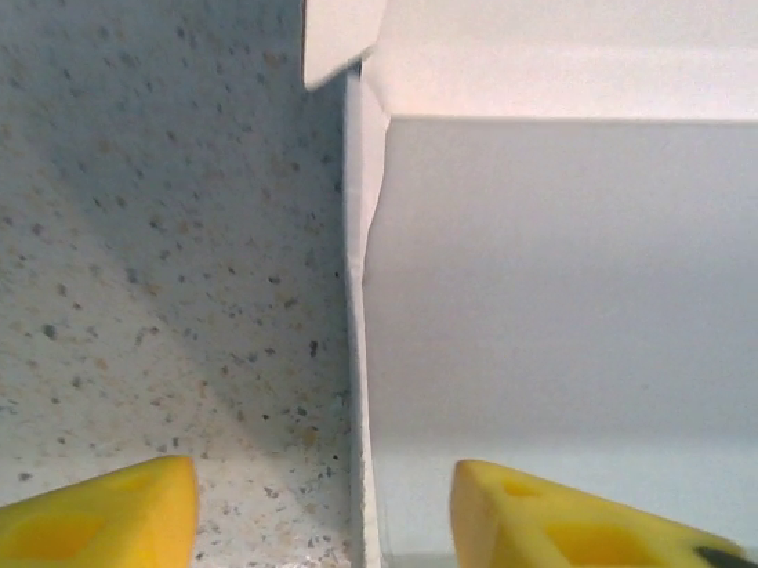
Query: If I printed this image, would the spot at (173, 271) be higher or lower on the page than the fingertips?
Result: higher
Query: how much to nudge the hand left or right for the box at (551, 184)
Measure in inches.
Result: 2.6 inches right
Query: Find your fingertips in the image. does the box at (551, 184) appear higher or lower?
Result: higher
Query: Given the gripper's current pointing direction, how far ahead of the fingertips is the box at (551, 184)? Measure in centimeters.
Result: about 8.8 centimeters
